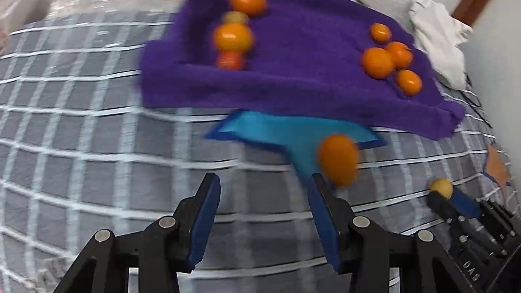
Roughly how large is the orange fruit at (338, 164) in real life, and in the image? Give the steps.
Actual size: about 4.1 cm
Endpoints: (338, 134), (338, 187)
Apparent size = 187 - 134 = 53 px
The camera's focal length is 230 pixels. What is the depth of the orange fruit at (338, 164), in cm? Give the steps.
Depth = focal length * actual size / apparent size = 230 * 4.1 / 53 = 17.8 cm
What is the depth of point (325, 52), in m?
0.257
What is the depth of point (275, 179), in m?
0.164
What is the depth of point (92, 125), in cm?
14.5
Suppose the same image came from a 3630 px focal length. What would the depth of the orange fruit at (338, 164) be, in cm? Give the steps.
Depth = focal length * actual size / apparent size = 3630 * 4.1 / 53 = 280.8 cm
